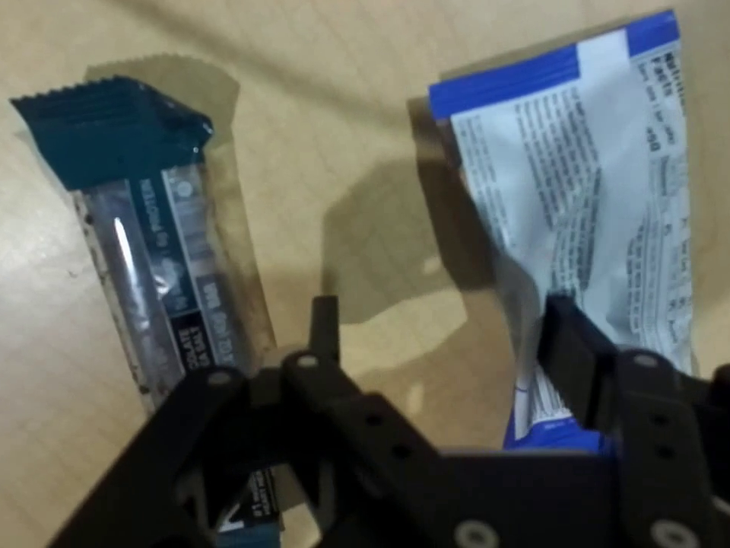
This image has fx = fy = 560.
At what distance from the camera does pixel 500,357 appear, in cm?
19.4 cm
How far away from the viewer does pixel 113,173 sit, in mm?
141 mm
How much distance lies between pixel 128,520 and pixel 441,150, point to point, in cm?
12.8 cm
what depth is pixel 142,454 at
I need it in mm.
91 mm
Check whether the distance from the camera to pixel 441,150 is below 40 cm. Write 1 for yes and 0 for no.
1
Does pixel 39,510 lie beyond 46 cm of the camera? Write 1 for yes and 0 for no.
0
